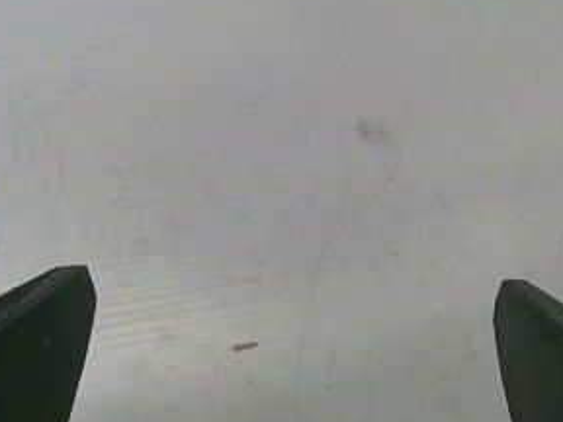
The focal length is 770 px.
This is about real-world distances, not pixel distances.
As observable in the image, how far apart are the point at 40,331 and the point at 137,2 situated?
11.76 inches

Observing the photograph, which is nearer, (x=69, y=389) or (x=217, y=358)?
(x=69, y=389)

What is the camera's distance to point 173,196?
37.6 cm

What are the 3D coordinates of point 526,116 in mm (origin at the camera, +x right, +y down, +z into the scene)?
(138, -53, 425)

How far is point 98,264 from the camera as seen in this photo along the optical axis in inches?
14.27

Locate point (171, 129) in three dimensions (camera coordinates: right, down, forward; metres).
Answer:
(-0.054, -0.040, 0.383)

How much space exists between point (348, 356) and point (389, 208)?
0.260ft

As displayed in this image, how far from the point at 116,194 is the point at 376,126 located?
0.455ft

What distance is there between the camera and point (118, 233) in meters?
0.367

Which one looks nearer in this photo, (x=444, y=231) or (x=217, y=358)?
(x=217, y=358)

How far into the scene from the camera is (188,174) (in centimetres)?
38.0

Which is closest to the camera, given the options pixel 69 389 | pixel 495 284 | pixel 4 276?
pixel 69 389

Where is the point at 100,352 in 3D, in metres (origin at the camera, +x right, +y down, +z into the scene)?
(-0.082, 0.064, 0.354)

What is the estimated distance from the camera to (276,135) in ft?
1.290

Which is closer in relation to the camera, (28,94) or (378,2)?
(28,94)

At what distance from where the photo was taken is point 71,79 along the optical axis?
0.379m

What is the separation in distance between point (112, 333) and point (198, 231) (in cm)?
6.2

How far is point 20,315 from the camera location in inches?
4.68

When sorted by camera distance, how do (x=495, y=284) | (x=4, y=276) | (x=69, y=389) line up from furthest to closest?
1. (x=495, y=284)
2. (x=4, y=276)
3. (x=69, y=389)

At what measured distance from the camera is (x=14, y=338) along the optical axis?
11.6cm

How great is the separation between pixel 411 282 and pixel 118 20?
199 millimetres

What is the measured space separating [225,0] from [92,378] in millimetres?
201

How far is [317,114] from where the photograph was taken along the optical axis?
400 mm
